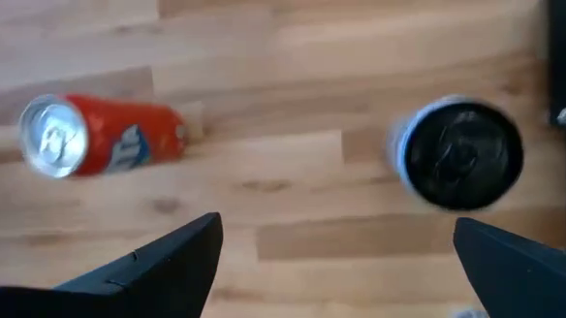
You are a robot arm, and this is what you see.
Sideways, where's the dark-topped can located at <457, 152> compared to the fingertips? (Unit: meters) 0.056 meters right.
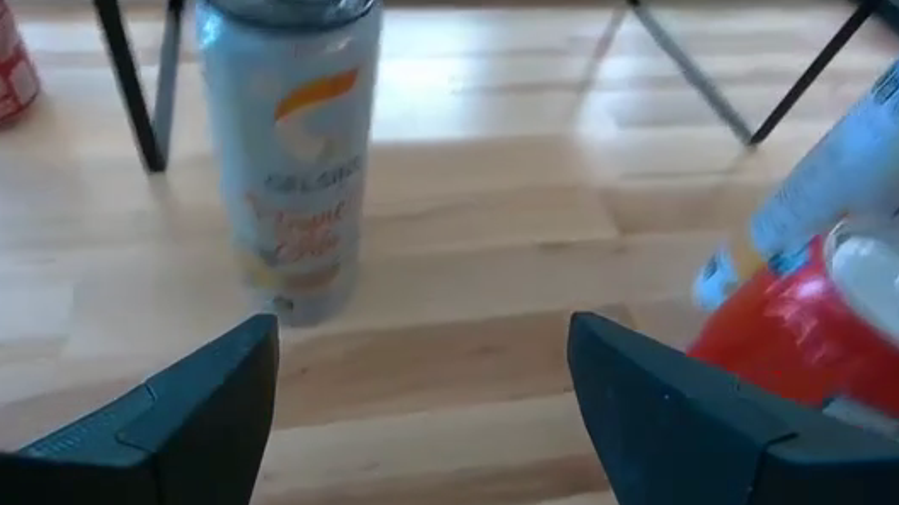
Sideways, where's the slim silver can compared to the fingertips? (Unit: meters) 0.038 meters left.
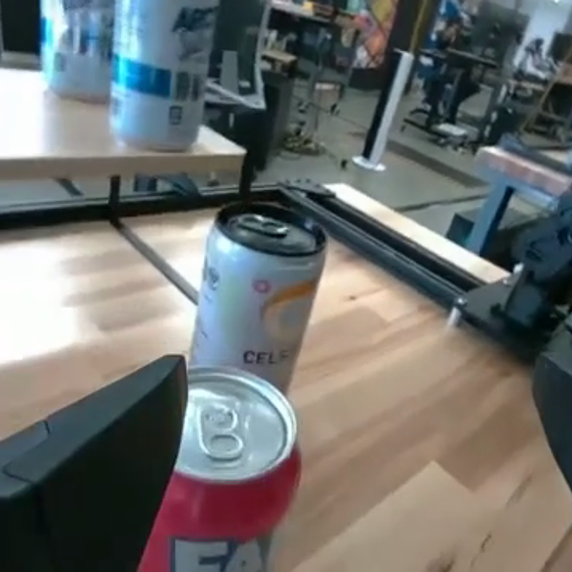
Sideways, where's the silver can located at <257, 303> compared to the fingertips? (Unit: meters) 0.039 meters left.
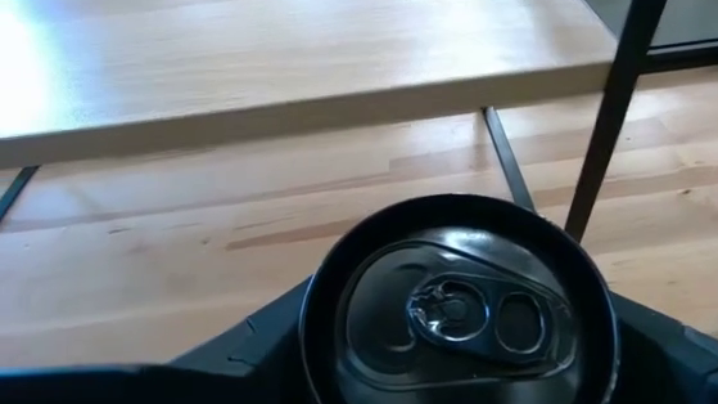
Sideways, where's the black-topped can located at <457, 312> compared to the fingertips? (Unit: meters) 0.003 meters left.
